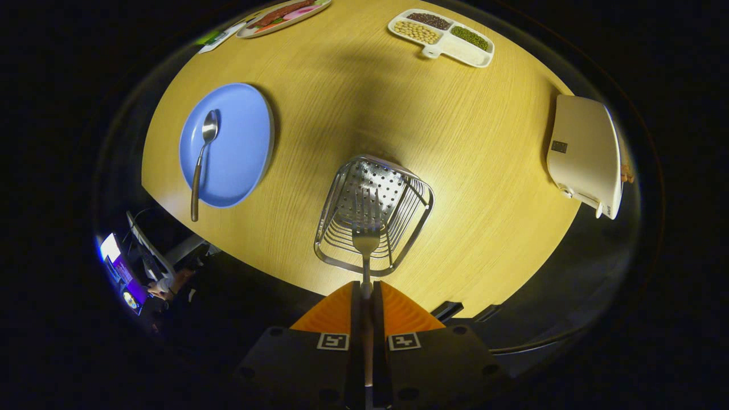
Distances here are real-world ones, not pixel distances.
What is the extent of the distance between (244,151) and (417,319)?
0.300 meters

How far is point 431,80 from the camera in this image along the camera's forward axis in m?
0.174

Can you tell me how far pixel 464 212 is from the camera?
0.243 metres

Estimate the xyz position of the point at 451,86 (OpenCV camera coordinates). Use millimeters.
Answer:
(110, -194, 174)

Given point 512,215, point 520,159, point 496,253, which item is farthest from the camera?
point 496,253

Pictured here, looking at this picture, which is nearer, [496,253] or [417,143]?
[417,143]

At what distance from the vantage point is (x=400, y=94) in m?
0.187

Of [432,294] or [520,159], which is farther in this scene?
[432,294]

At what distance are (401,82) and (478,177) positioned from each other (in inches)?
7.02

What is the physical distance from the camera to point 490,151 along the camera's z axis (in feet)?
0.677

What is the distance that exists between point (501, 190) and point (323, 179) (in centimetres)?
25.7

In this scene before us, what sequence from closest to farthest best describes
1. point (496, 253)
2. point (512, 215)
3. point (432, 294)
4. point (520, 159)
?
point (520, 159) → point (512, 215) → point (496, 253) → point (432, 294)

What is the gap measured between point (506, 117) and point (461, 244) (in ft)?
0.779

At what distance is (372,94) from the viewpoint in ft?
0.621

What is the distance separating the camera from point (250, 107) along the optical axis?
0.183m

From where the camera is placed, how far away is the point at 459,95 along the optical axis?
17.9cm

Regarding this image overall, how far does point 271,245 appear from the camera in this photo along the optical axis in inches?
10.90

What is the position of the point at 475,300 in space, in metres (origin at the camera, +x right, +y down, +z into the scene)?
(0.234, 0.223, 0.319)

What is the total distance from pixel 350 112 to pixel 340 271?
0.267 m

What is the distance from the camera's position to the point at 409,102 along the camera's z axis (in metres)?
0.191

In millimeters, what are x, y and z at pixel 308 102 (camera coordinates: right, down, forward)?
(-80, -166, 194)

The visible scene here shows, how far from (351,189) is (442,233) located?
0.484 feet

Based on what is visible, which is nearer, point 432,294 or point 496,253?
point 496,253
